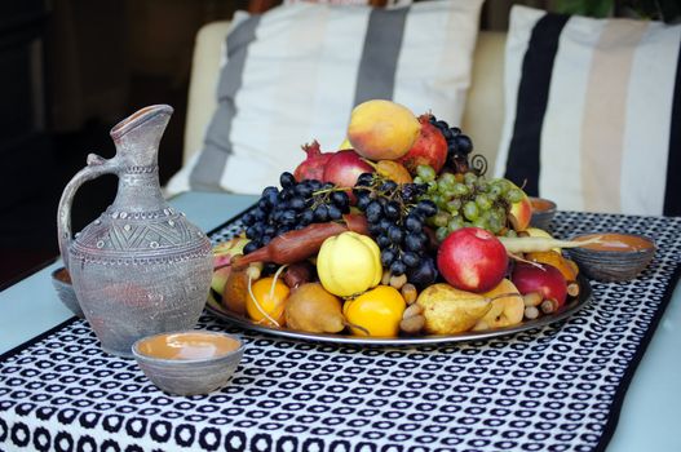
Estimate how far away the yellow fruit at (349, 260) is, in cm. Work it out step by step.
Edges: (347, 231), (347, 298)
Real size ~ 7.5 cm
Size in pixels = 298 - 231 = 67 px
Focal length ~ 1580 px
Distance from the camera = focal length * real size / size in pixels = 1580 * 7.5 / 67 = 176.9 cm
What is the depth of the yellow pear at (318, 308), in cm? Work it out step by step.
Edges: (285, 308), (342, 308)
Real size ~ 6.4 cm
Size in pixels = 342 - 285 = 57 px
Distance from the camera = focal length * real size / size in pixels = 1580 * 6.4 / 57 = 177.4 cm
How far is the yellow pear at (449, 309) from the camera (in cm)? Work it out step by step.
Edges: (416, 303), (491, 303)
Real size ~ 8.3 cm
Size in pixels = 491 - 416 = 75 px
Distance from the camera = focal length * real size / size in pixels = 1580 * 8.3 / 75 = 174.9 cm
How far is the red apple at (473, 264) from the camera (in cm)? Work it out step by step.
Edges: (436, 260), (509, 260)
Real size ~ 8.1 cm
Size in pixels = 509 - 436 = 73 px
Distance from the camera = focal length * real size / size in pixels = 1580 * 8.1 / 73 = 175.3 cm
